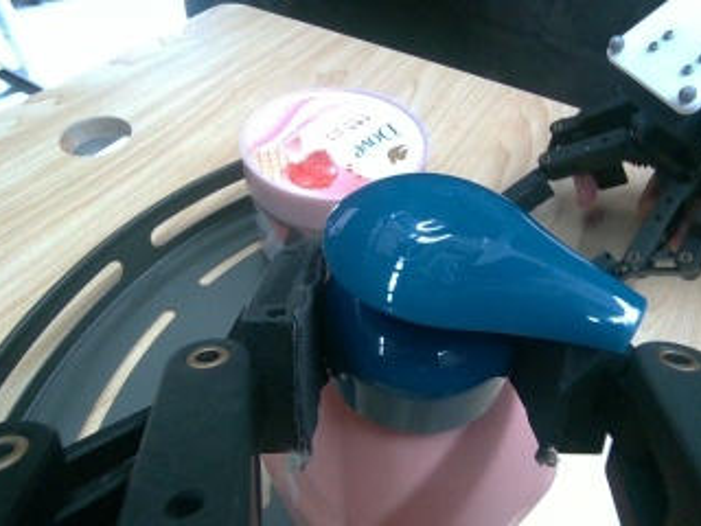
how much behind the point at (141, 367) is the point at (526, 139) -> Around 137 millimetres deeper.
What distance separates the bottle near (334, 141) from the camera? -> 242 millimetres or so.
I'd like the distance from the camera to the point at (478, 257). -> The point at (478, 257) sits about 77 millimetres away.
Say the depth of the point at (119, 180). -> The point at (119, 180) sits about 329 millimetres away.
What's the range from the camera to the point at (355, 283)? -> Roughly 80 millimetres.
